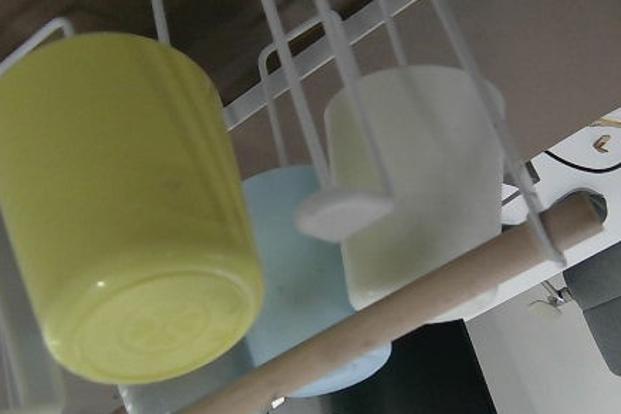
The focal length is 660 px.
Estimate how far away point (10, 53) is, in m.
0.275
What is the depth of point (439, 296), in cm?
19.5
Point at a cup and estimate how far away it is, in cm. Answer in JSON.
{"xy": [107, 151], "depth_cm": 16.7}
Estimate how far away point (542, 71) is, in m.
0.426
